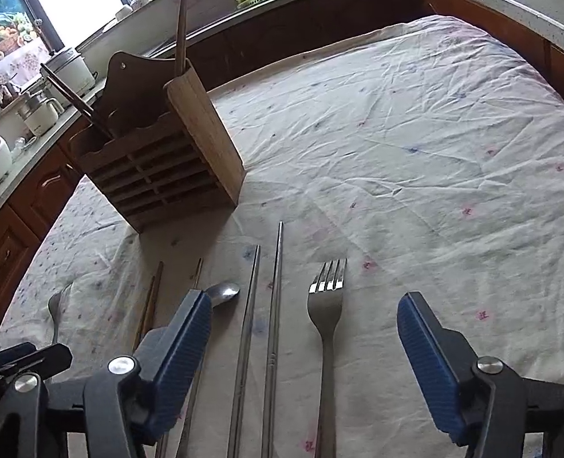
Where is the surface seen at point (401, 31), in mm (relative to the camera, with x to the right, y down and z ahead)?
(198, -329, 499)

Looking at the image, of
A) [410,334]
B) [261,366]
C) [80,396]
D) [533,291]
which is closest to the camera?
[80,396]

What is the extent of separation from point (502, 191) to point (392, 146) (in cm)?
12.0

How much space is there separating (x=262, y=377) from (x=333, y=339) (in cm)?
5.2

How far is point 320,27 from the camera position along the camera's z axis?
1.151 metres

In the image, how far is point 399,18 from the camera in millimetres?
1073

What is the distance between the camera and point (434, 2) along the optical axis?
0.747m

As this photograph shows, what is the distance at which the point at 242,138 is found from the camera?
0.451 metres

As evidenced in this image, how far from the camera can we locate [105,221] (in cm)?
46.5

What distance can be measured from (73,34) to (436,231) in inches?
104.49

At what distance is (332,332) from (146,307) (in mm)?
181

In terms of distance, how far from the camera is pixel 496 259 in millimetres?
193

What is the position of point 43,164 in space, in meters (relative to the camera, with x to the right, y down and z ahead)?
(-0.934, -0.230, 1.127)

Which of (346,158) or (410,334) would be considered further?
(346,158)

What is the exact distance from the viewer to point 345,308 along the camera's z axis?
0.222 metres

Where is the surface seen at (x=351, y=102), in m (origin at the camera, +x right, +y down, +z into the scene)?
(0.084, -0.153, 0.404)

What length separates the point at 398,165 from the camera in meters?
0.293

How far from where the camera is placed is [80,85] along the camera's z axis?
5.312 ft

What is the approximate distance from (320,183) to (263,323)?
143mm

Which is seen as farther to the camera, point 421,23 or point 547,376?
point 421,23

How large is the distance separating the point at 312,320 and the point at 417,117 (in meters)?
0.238

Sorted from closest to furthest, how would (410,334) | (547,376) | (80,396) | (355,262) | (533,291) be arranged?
1. (80,396)
2. (410,334)
3. (547,376)
4. (533,291)
5. (355,262)
